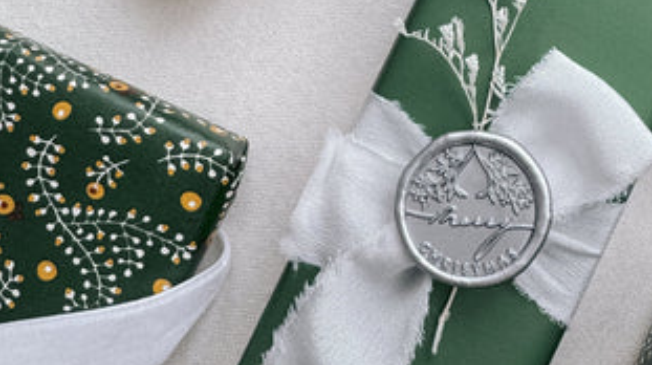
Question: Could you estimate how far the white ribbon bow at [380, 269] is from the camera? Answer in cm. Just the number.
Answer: 28.2

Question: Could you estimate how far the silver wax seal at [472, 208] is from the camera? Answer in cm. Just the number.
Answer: 28.2

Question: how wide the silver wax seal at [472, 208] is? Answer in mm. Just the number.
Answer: 29

